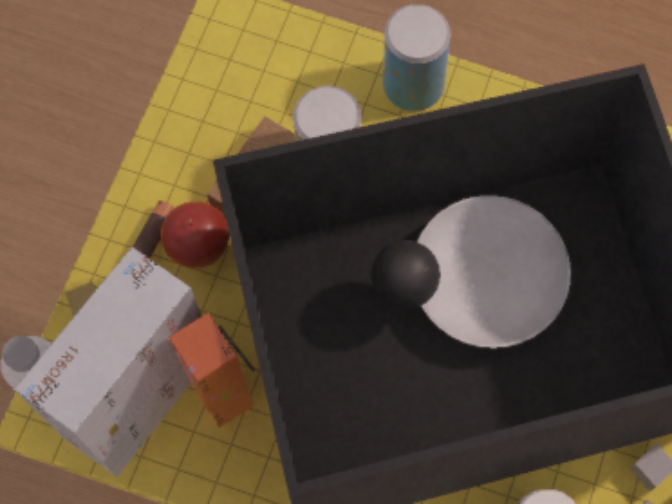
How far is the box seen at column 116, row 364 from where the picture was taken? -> about 1.2 metres
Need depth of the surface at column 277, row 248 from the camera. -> about 1.4 metres
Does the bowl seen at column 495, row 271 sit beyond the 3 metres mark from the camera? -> no
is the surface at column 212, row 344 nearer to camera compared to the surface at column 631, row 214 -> yes
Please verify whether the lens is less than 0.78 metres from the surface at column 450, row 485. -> no
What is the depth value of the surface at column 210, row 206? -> about 1.4 metres
